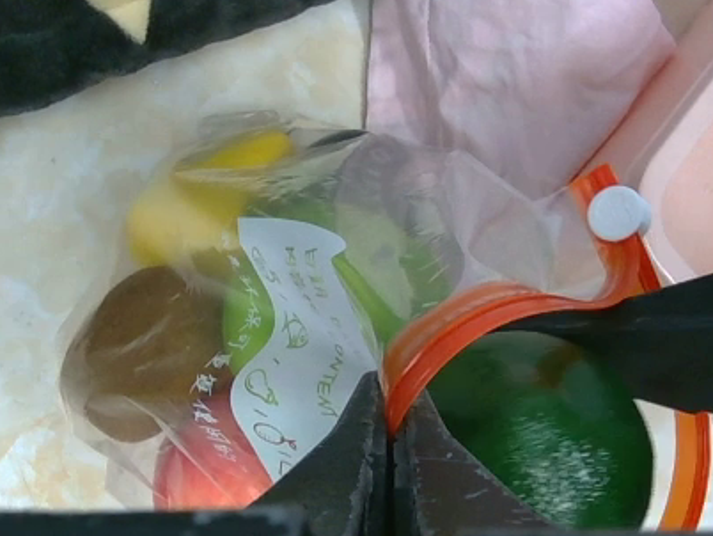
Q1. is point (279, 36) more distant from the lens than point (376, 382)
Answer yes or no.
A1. Yes.

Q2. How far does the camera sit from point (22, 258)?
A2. 0.342 m.

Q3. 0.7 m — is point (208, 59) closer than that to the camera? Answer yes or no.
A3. Yes.

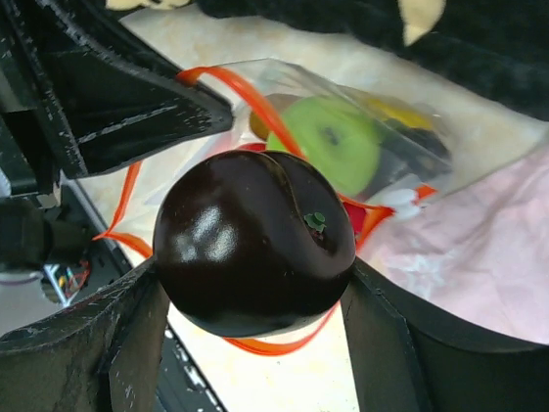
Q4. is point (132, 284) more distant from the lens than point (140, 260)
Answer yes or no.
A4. No.

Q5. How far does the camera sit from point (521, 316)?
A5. 0.291 m.

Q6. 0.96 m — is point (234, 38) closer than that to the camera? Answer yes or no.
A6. Yes.

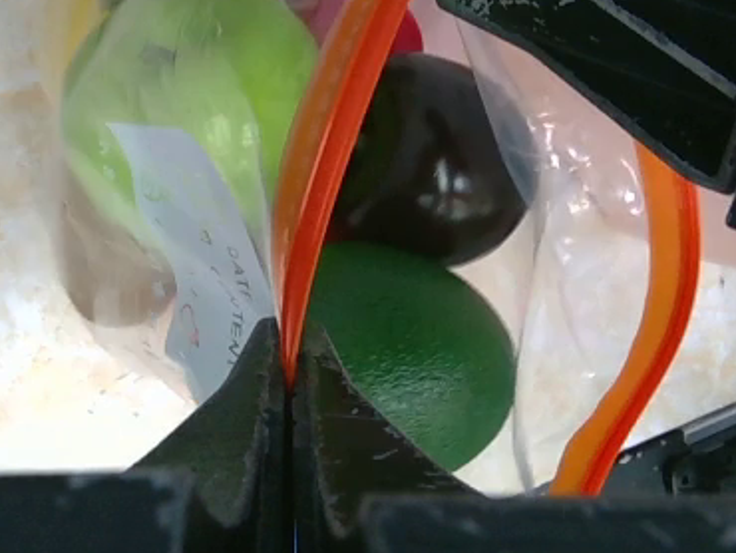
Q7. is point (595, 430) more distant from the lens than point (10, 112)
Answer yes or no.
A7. No.

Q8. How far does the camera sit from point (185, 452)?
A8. 0.086 m.

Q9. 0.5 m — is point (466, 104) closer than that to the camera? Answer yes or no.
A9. Yes.

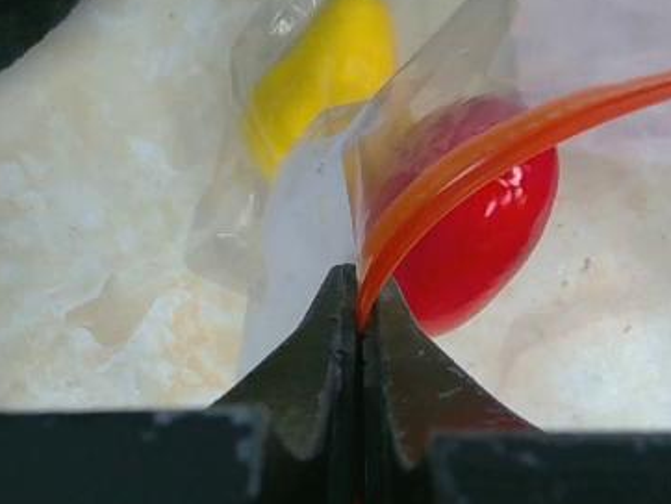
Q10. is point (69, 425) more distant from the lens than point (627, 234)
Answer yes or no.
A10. No.

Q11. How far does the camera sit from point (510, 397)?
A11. 0.354 m.

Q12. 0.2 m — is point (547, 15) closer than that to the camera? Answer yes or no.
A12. No.

